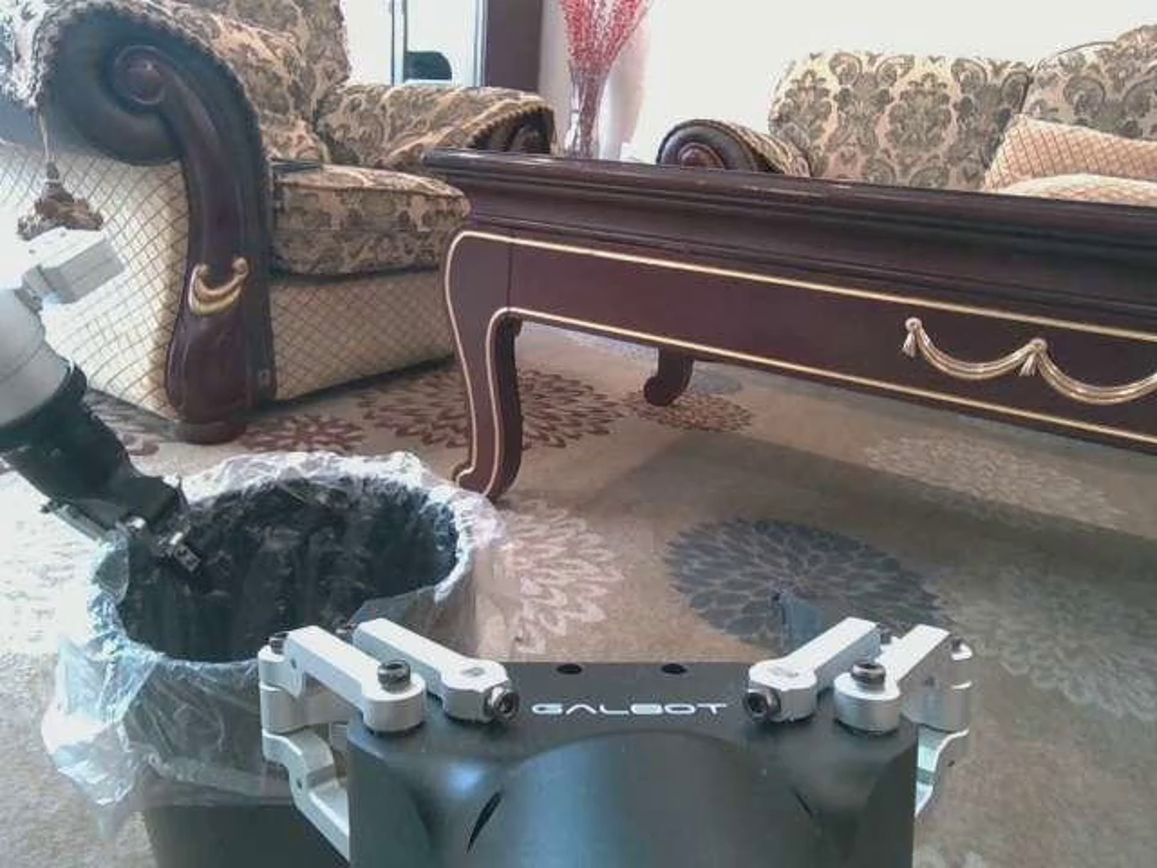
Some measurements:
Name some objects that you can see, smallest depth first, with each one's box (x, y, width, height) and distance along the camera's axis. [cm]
1. black trash can: [43, 454, 474, 414]; 34.0 cm
2. patterned armchair: [0, 0, 553, 441]; 122.4 cm
3. beige cushion: [273, 166, 195, 109]; 126.2 cm
4. red decorative flower: [240, 414, 125, 40]; 133.3 cm
5. red decorative flower: [358, 369, 264, 79]; 156.8 cm
6. red decorative flower: [627, 391, 127, 41]; 165.4 cm
7. beige cushion: [1023, 25, 134, 114]; 200.8 cm
8. beige cushion: [983, 116, 174, 76]; 204.2 cm
9. patterned sofa: [658, 25, 499, 165]; 224.2 cm
10. beige cushion: [770, 52, 259, 138]; 224.2 cm
11. glass vase: [564, 71, 43, 88]; 295.8 cm

